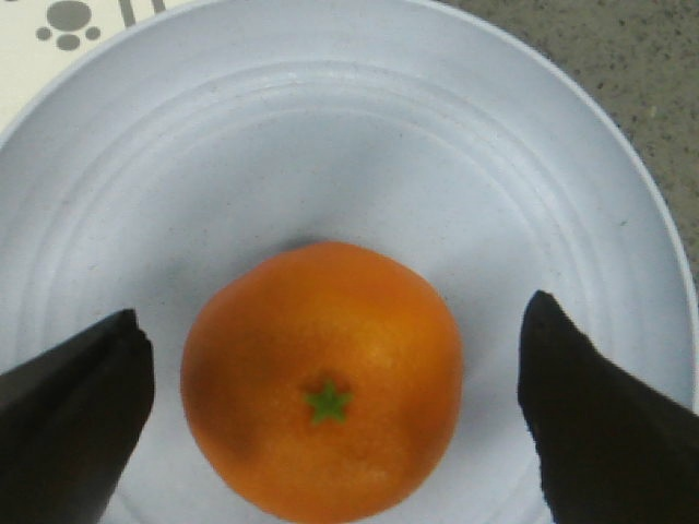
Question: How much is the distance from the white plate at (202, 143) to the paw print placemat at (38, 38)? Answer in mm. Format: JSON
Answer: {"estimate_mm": 67}

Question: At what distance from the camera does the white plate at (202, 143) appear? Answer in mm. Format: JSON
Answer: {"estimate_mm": 185}

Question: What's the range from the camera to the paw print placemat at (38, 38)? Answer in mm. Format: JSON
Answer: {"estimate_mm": 186}

